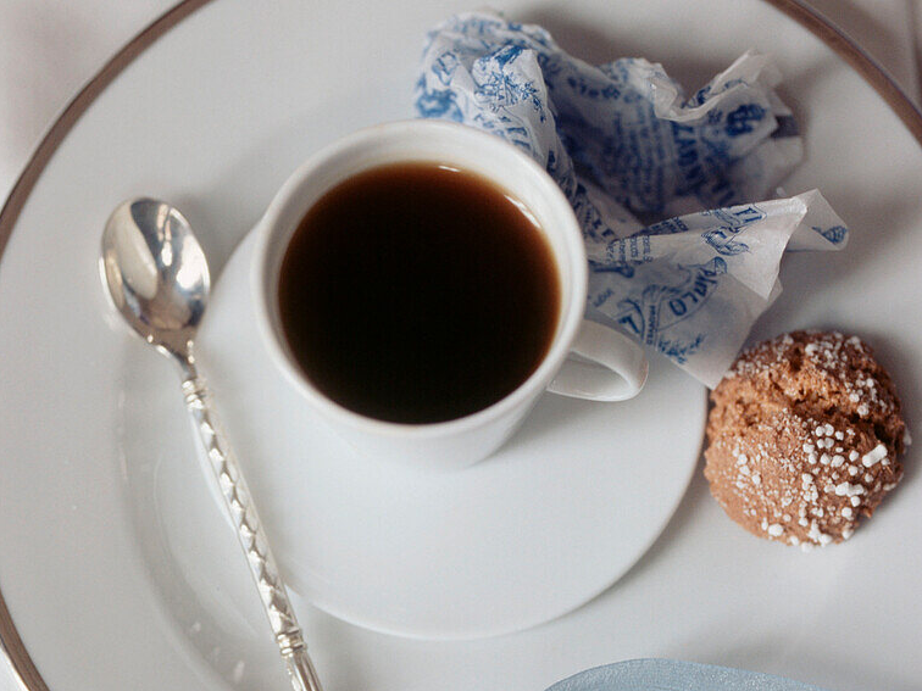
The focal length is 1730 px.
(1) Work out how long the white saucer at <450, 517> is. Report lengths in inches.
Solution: 4.0 inches
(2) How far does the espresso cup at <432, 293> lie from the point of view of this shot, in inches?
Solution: 13.5 inches
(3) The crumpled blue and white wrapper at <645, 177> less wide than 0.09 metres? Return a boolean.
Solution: true
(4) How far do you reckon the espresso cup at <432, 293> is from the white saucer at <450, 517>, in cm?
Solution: 4.5 centimetres
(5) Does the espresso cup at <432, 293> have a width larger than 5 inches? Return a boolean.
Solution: false
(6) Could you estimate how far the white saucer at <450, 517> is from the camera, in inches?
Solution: 13.8 inches
